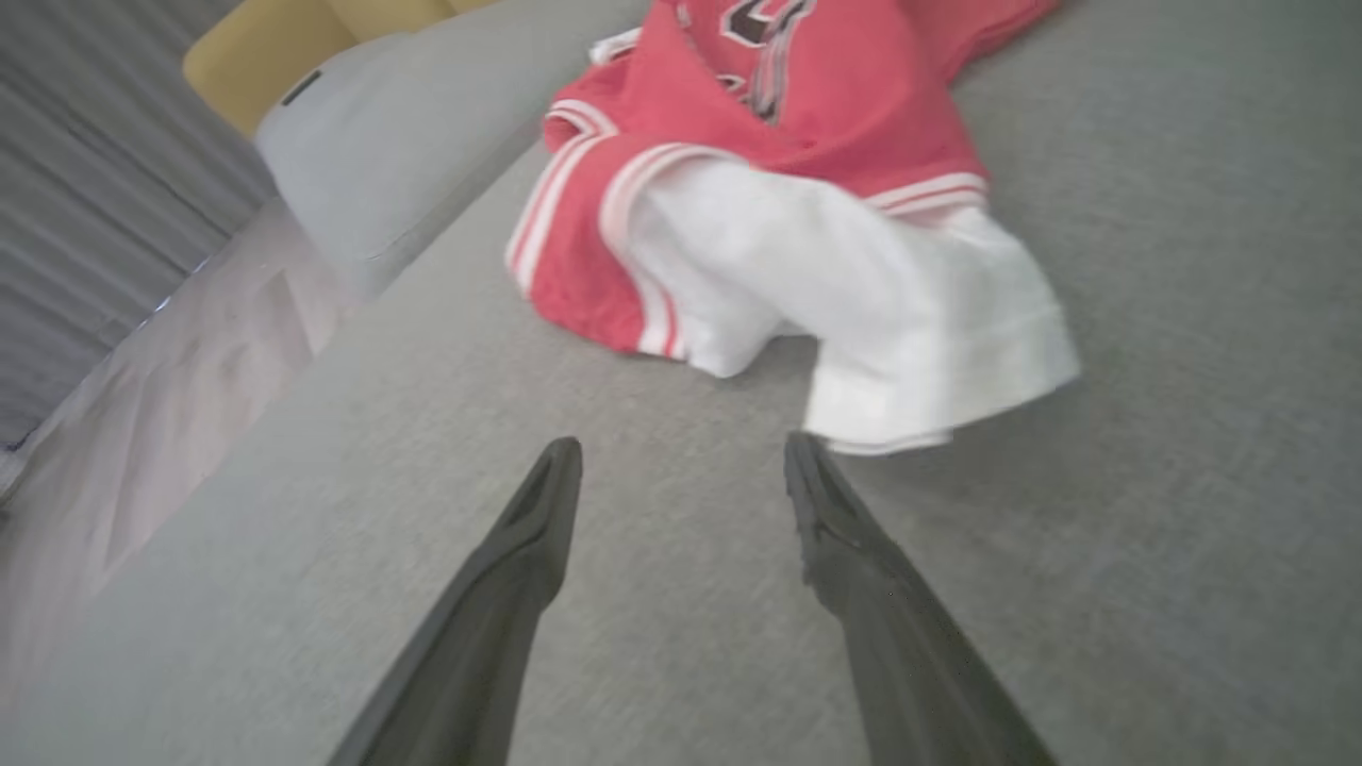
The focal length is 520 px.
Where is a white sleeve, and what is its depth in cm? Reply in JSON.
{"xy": [919, 296], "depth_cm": 10.4}
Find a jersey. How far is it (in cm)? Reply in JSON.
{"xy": [792, 86], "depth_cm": 16.9}
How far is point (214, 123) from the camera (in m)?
2.562
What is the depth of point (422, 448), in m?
0.197
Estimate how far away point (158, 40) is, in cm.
230.3
